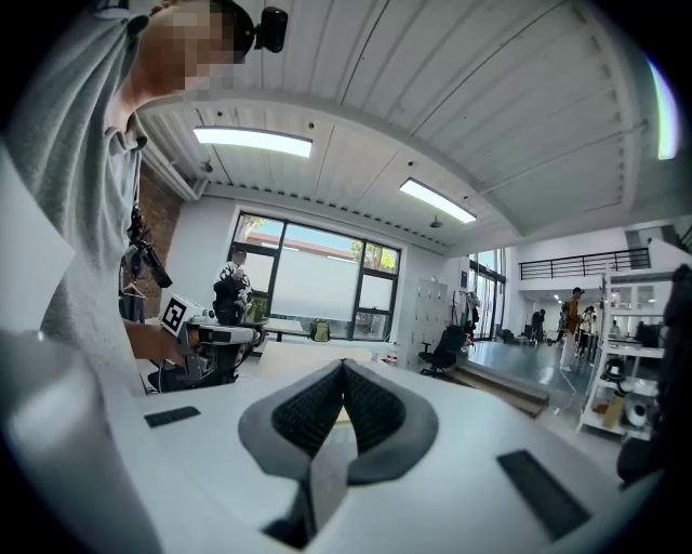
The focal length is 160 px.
How far off is the spot at pixel column 426, row 266 from whoever took this picture? Tell me briefly. Answer: Depth: 3.77 meters.
How far off is the spot at pixel column 284, row 340 from whoever took this picture? Tell me briefly. Answer: Depth: 2.73 meters.
How far off is the spot at pixel column 404, row 274 from whoever took this picture? Tell me briefly. Answer: Depth: 3.57 meters.
How far off is the spot at pixel column 463, row 344 from whoever took this picture? Tell me briefly. Answer: Depth: 2.64 meters.
How far off is the spot at pixel column 294, row 328 from whoever took this picture? Tell me briefly. Answer: Depth: 2.28 meters.
How far off is the spot at pixel column 433, row 145 from whoever took this picture? Tell me briefly. Answer: Depth: 1.31 meters.
What's the distance from my viewpoint to the spot at pixel column 285, row 145? Answer in a sentence. Answer: It's 1.25 meters away.
